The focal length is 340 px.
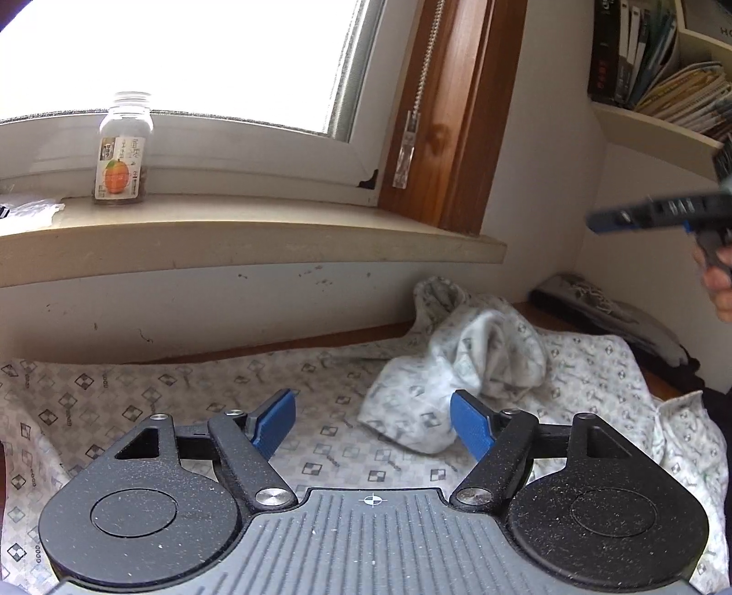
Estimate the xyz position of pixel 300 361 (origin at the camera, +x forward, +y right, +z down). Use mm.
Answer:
(262, -56, 42)

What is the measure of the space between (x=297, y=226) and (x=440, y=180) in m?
0.205

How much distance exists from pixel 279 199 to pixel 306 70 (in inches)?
6.61

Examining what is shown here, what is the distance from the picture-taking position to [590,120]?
1.848 ft

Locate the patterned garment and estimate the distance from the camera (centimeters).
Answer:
(462, 371), 23.7 centimeters

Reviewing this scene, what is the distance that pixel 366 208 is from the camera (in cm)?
39.0

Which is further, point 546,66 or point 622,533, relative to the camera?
point 546,66

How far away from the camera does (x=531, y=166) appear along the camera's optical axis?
1.526 feet

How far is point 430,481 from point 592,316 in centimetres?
54.3

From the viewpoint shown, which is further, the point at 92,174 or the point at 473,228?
the point at 473,228

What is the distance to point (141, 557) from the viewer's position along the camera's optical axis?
36 mm

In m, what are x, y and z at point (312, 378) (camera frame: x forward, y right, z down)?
(0.253, -0.045, 0.053)

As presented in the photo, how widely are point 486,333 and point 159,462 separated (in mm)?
241

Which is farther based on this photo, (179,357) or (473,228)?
(473,228)

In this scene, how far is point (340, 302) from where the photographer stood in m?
0.322

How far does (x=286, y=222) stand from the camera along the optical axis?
8.47 inches

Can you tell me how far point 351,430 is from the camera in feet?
0.696

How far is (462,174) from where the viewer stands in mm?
348
